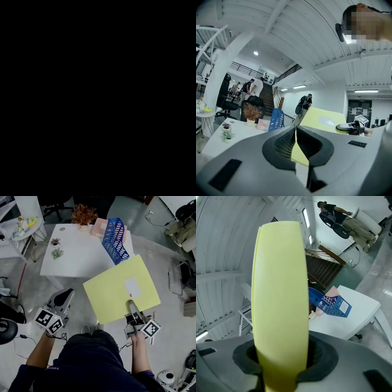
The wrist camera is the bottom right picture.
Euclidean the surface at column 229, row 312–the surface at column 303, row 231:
5.26 m
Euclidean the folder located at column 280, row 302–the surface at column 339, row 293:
0.78 m
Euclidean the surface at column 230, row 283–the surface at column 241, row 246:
1.08 m
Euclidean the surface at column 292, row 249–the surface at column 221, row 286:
2.32 m
